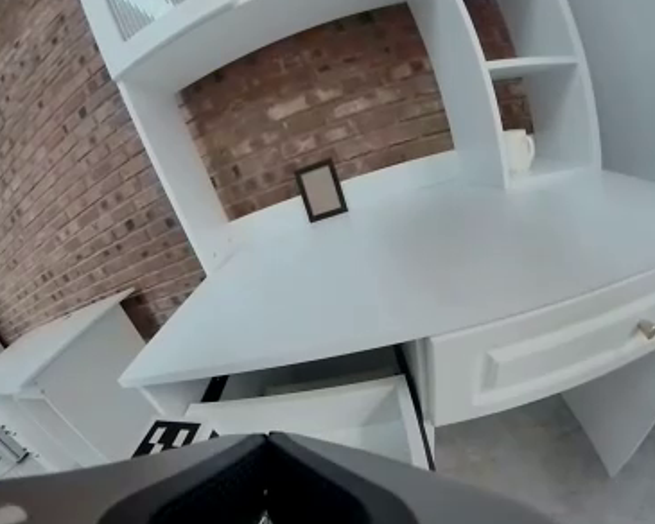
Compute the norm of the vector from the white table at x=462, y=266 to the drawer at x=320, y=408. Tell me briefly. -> 25.6 cm
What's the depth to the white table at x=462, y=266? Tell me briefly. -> The white table at x=462, y=266 sits about 32.1 cm away.
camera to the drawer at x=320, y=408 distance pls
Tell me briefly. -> That's 33.7 cm.
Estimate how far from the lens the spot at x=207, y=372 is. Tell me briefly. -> Its depth is about 26.7 cm.
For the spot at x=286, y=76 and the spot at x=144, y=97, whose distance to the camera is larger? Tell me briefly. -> The spot at x=286, y=76 lies farther out.
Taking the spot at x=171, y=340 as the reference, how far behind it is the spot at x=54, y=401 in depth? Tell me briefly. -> The gap is 11.3 cm.
